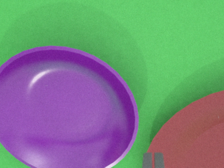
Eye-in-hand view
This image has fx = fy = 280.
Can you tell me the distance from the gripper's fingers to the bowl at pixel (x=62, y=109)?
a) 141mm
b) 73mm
a) 141mm
